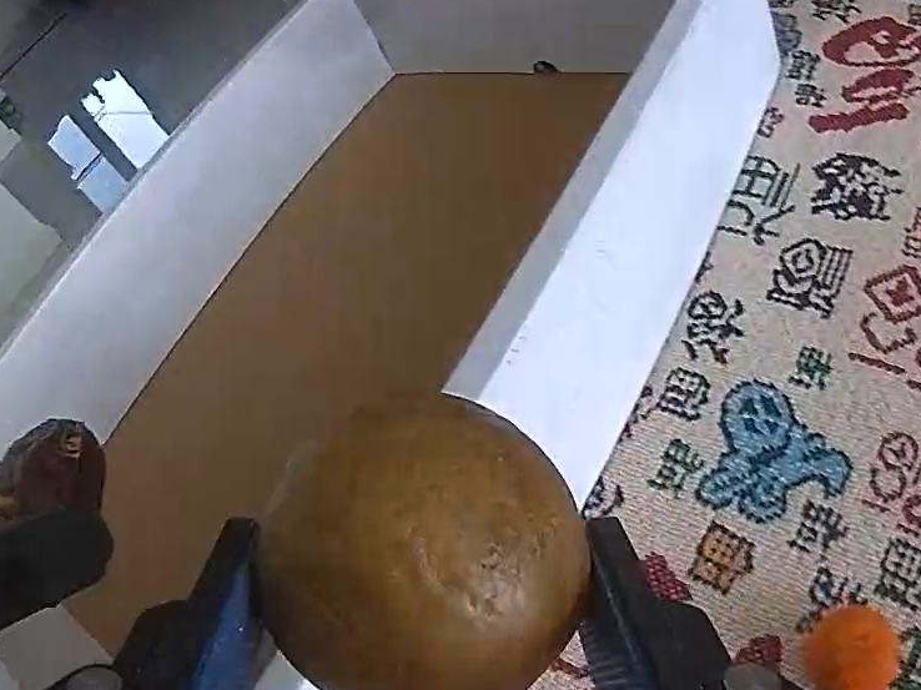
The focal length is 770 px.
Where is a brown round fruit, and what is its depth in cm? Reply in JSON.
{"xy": [422, 543], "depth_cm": 9.5}
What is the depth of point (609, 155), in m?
0.26
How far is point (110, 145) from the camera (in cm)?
234.5
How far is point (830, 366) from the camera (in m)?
0.28
